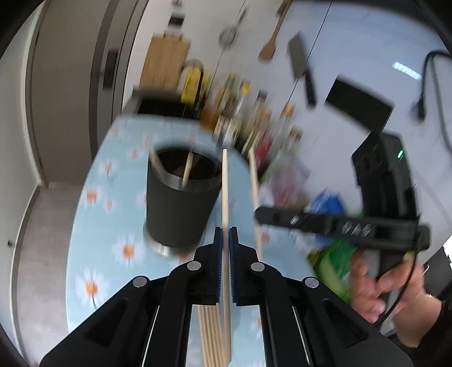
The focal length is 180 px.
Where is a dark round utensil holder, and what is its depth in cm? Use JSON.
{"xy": [178, 213], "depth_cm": 21.1}
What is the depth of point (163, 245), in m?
0.264
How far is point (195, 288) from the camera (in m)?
0.067
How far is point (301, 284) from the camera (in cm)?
6.8
